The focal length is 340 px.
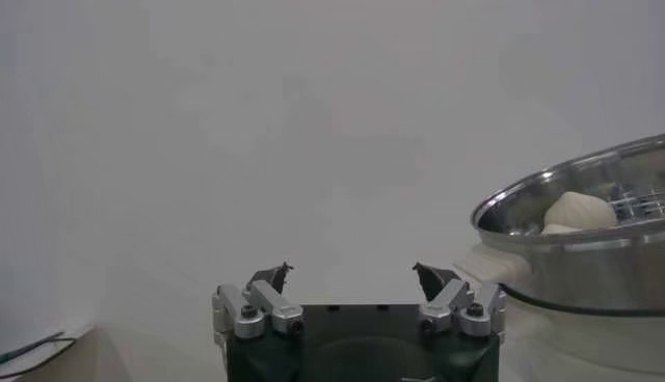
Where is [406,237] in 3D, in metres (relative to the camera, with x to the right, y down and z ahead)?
(0.145, 0.089, 0.683)

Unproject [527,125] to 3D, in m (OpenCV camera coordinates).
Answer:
(0.389, -0.136, 0.684)

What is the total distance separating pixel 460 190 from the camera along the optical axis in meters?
0.683

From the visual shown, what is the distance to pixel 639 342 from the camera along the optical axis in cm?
27.8

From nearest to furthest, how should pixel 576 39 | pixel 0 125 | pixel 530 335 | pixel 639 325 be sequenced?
pixel 639 325
pixel 530 335
pixel 0 125
pixel 576 39

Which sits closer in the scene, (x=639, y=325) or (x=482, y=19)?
(x=639, y=325)

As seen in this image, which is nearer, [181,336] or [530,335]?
[530,335]

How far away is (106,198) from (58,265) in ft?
0.516

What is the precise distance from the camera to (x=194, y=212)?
25.53 inches

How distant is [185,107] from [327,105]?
0.265 m

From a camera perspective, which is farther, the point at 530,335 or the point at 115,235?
the point at 115,235

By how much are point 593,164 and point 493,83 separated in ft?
0.923

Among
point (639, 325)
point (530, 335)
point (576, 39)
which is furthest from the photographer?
point (576, 39)

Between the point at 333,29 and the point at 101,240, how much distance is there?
591mm

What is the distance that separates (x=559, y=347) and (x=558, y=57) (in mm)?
590

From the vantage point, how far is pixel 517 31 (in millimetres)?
668

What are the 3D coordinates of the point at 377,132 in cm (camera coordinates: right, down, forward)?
(8.4, -11.6, 66.1)

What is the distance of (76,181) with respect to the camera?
62.9 cm

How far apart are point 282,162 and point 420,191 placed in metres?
0.276

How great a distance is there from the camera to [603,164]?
451mm

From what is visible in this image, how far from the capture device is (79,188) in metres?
0.630

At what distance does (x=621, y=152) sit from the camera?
0.439 metres

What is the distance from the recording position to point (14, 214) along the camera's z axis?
2.053 feet
